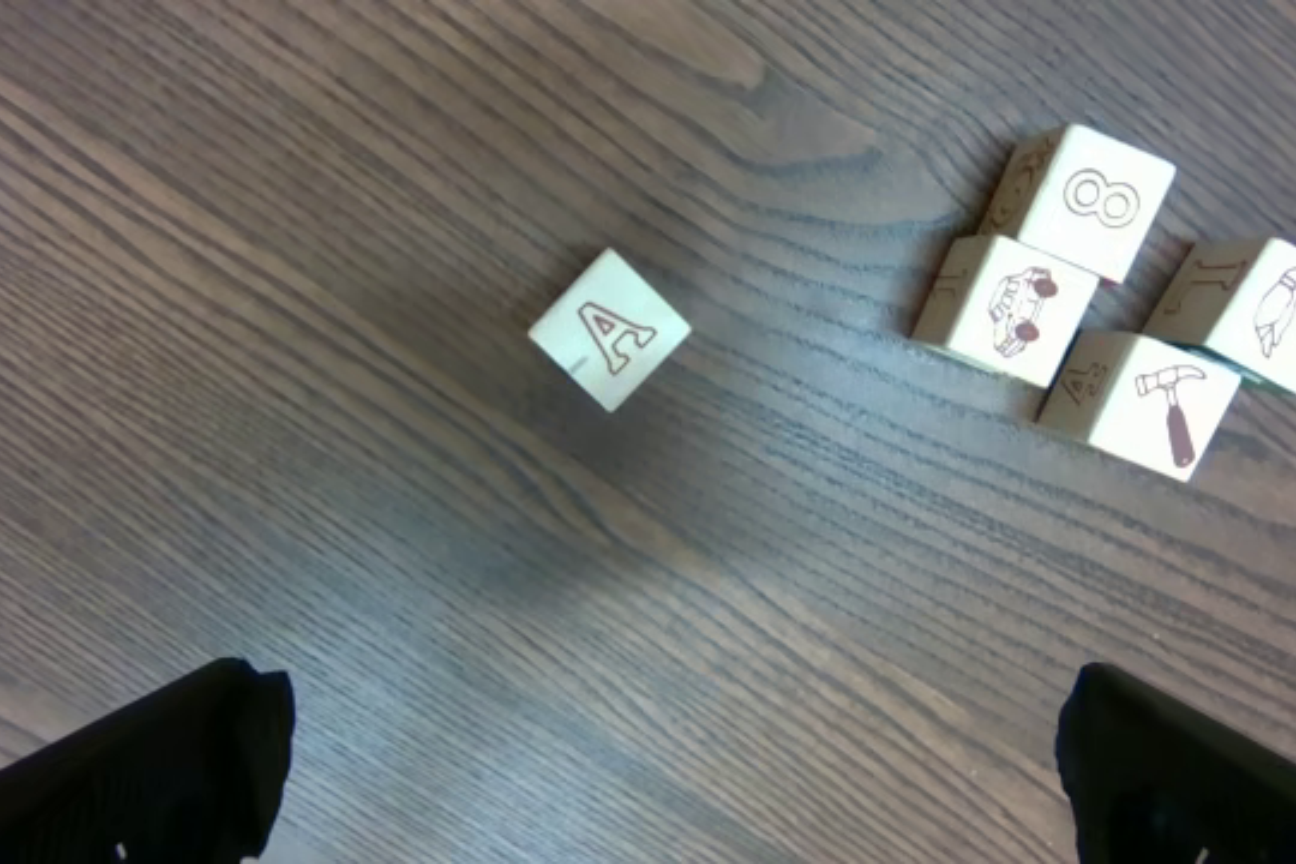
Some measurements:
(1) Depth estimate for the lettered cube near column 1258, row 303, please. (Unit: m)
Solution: The lettered cube near column 1258, row 303 has a depth from the camera of 0.193 metres.
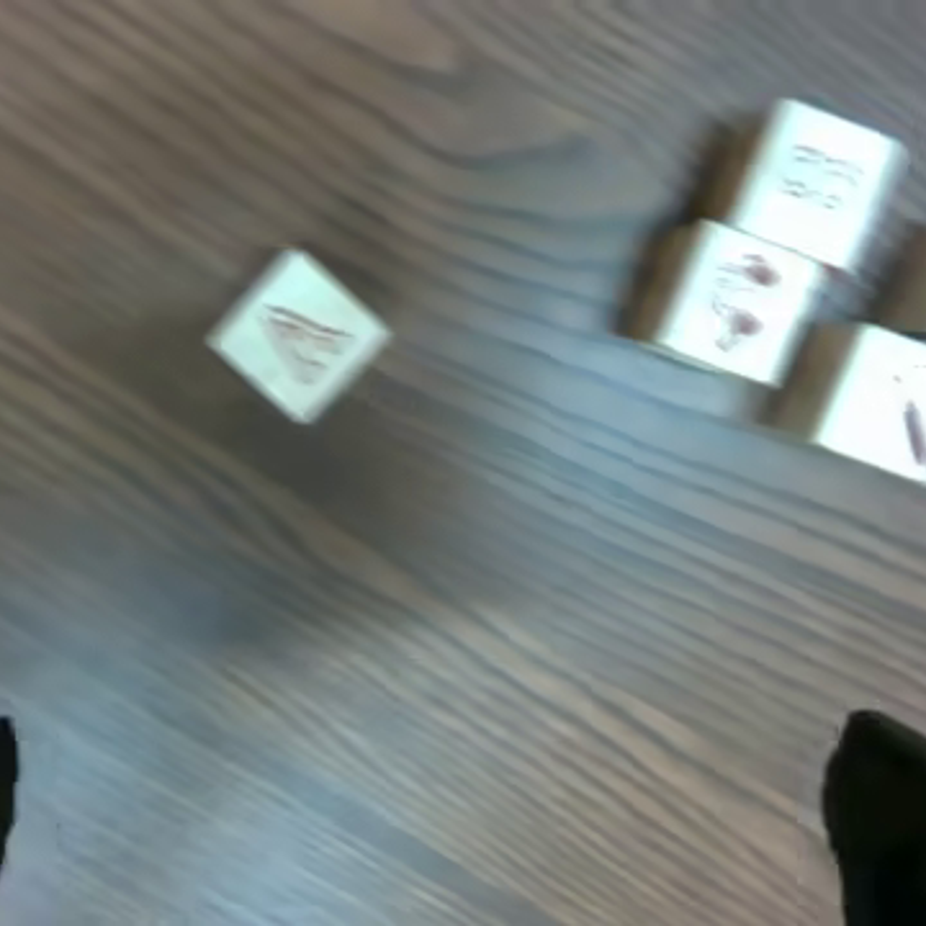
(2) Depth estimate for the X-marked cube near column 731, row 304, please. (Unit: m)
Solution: The X-marked cube near column 731, row 304 has a depth from the camera of 0.194 metres.
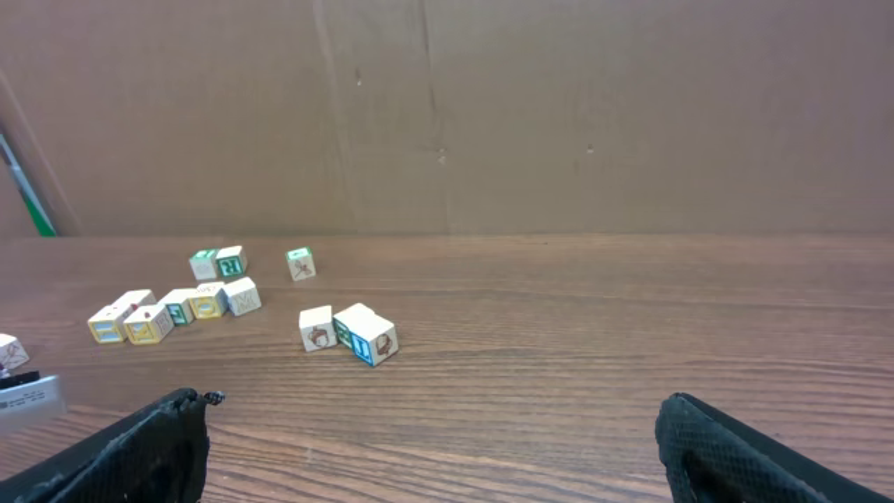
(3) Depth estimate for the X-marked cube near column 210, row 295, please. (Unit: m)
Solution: The X-marked cube near column 210, row 295 has a depth from the camera of 0.503 metres.
